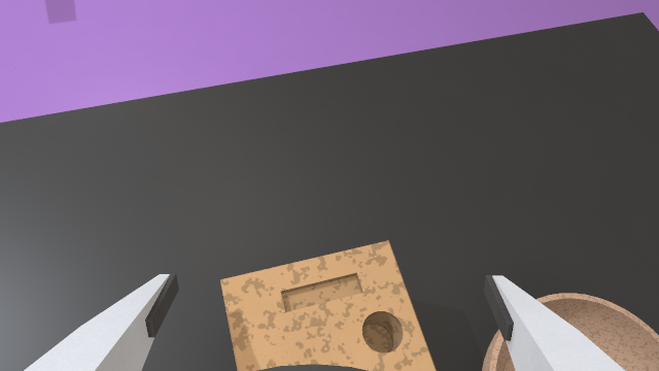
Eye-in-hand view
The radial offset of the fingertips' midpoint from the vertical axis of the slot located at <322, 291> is 6 mm.
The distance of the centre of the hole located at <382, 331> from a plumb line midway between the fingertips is 24 mm.
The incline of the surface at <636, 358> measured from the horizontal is 68°.
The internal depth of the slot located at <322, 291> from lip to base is 4 mm.
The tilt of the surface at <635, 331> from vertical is 4°.
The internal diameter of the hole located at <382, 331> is 15 mm.
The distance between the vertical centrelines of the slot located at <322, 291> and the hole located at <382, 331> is 27 mm.
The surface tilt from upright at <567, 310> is 15°.
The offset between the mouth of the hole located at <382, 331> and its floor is 19 mm.
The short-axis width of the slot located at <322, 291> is 8 mm.
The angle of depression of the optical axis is 60°.
